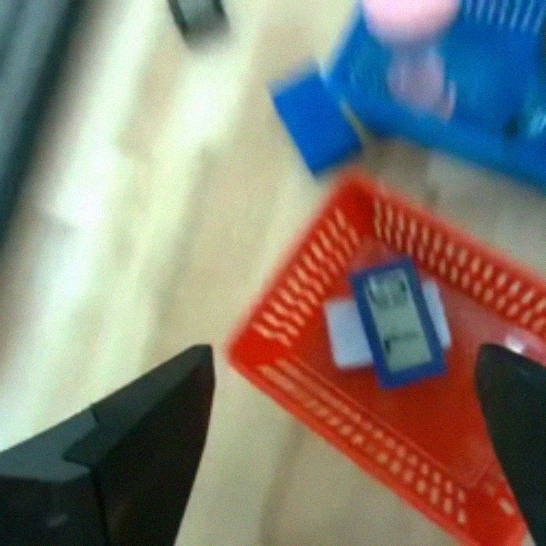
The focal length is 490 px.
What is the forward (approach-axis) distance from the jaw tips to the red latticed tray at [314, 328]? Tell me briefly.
Roughly 6.3 inches.
